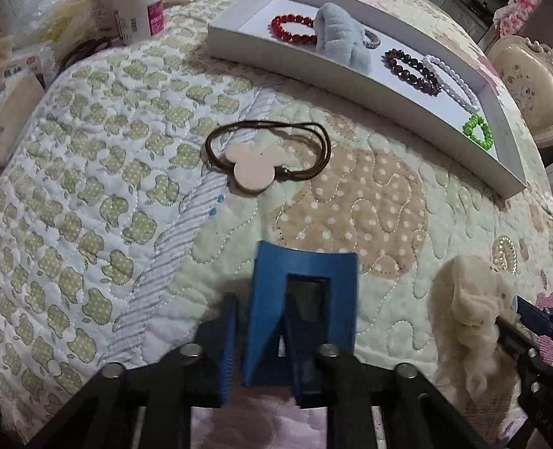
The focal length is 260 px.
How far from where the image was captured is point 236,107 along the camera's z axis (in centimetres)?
17.2

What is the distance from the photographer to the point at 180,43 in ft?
0.63

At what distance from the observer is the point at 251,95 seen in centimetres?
17.8

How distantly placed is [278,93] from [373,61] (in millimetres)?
133

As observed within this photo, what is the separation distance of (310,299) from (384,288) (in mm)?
53

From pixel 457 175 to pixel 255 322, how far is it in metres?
0.22

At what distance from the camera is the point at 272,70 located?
0.19 m

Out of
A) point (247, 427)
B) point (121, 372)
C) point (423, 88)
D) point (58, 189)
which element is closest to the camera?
point (121, 372)

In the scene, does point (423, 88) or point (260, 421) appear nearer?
point (260, 421)

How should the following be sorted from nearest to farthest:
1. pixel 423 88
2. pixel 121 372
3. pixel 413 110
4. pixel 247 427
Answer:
pixel 121 372 < pixel 247 427 < pixel 413 110 < pixel 423 88

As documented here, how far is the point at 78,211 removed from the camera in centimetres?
12.8

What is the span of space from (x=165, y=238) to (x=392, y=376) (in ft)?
0.41

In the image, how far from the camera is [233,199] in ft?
0.48

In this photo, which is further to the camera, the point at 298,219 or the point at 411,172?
the point at 411,172

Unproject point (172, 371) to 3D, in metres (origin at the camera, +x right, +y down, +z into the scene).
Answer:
(-0.030, 0.043, 0.063)

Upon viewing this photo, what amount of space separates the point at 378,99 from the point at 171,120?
158mm

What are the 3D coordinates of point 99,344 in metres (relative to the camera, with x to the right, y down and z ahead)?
(-0.096, 0.065, 0.106)

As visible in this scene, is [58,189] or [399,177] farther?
[399,177]

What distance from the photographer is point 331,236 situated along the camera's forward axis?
15.0cm

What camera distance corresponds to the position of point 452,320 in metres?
0.15

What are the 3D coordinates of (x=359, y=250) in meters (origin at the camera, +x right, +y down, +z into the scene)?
(0.050, 0.015, 0.151)

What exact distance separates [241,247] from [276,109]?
4.16 inches

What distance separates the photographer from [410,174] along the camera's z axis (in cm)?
17.9
